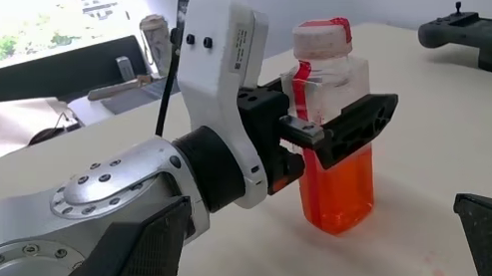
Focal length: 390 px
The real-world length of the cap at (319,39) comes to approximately 3.9 cm.
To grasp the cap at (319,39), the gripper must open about 2.7 cm.
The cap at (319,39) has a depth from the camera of 26.0 cm.
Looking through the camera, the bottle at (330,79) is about 26.6 cm away.
